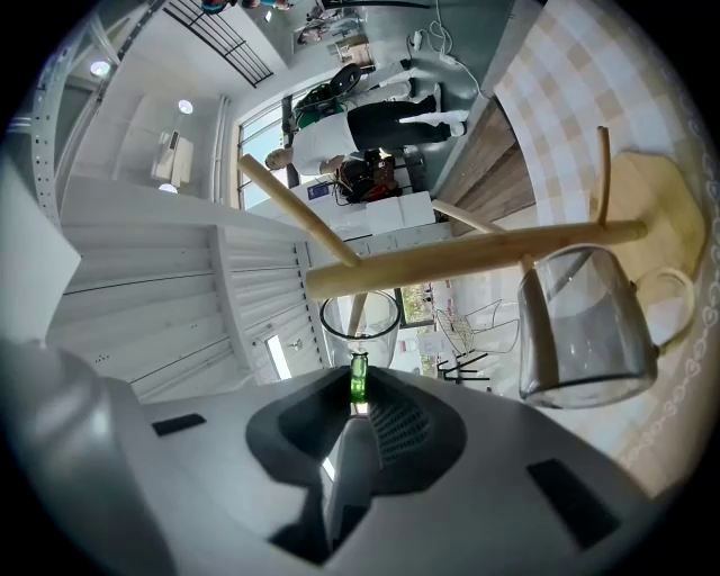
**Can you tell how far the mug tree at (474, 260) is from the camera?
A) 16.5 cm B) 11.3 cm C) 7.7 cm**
C

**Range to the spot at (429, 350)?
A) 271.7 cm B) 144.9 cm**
A

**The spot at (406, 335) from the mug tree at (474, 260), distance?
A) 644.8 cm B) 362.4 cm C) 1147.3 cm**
B

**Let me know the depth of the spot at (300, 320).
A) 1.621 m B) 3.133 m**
B

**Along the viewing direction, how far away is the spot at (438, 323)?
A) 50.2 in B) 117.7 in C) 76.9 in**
B

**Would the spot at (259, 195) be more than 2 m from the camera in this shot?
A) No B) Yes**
B

